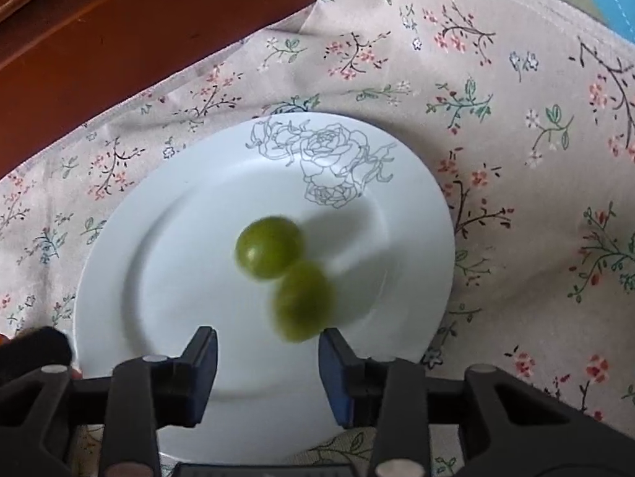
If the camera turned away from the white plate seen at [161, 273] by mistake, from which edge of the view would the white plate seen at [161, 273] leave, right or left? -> Left.
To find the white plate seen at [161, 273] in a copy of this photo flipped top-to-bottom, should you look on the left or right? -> Left.
